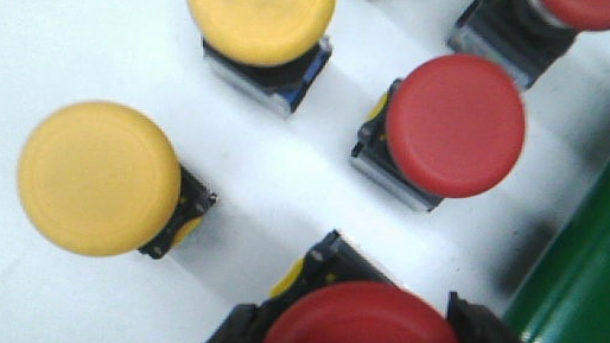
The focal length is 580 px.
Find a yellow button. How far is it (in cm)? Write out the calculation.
Location: (100, 170)
Opposite edges: (99, 102), (99, 255)
Size in the image = 255 - 102 = 153 px
Actual size ≈ 3.8 cm
Depth = focal length · actual size / size in the image = 580 · 3.8 / 153 = 14.4 cm
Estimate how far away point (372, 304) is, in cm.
10.4
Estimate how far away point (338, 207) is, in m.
0.23
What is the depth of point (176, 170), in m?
0.15
